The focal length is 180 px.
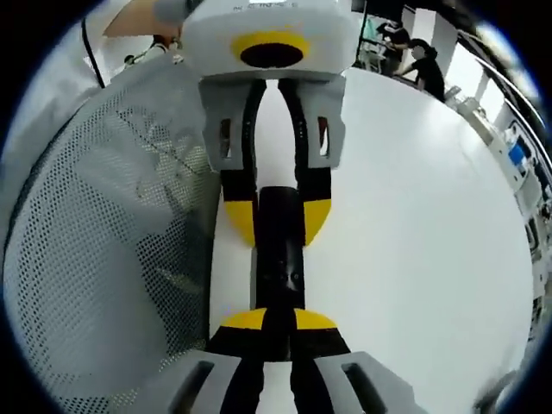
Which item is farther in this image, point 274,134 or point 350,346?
point 274,134

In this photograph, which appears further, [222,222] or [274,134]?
[274,134]

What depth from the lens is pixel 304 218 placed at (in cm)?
13.3

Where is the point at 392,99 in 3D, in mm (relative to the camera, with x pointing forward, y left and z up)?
(339, -315, 334)

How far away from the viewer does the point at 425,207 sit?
0.182m

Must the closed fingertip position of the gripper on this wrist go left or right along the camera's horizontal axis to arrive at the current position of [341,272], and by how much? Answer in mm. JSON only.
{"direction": "right", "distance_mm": 45}

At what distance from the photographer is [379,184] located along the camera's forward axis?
194mm

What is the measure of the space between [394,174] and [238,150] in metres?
0.207

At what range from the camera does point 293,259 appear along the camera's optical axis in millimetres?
144

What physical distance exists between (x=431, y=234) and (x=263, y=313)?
0.213m

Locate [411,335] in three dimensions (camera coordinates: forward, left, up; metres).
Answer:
(0.118, -0.134, -0.114)

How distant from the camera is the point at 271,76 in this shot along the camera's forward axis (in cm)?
7.7

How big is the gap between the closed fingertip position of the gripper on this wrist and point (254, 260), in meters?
0.046

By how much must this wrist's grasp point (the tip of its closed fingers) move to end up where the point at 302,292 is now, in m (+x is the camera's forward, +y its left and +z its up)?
(0.006, -0.008, 0.000)

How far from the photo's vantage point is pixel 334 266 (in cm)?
15.1

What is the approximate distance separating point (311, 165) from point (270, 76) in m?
0.063

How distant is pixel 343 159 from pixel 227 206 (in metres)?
0.160

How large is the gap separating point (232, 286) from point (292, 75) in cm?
15.7

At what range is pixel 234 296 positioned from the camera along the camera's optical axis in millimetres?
138

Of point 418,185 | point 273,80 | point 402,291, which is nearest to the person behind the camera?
point 402,291

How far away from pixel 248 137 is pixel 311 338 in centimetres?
12.0

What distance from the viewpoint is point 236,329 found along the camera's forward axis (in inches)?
3.04

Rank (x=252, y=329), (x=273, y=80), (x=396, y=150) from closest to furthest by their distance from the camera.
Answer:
(x=252, y=329) < (x=396, y=150) < (x=273, y=80)

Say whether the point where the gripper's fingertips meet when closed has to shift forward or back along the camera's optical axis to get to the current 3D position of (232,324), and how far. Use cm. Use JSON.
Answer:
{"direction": "back", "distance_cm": 4.6}

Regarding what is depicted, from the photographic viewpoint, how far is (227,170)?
0.376ft

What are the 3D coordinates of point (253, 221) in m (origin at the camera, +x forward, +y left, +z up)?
(0.136, 0.018, 0.000)

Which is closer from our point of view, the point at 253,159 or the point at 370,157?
the point at 253,159
